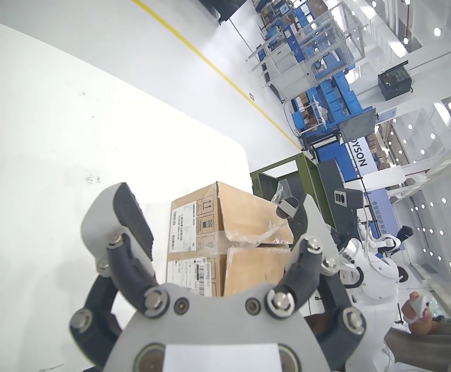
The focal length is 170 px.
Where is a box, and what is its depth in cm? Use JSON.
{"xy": [218, 217], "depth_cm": 30.3}
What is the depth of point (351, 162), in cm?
458.2
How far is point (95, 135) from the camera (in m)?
0.341
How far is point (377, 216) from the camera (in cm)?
435.4
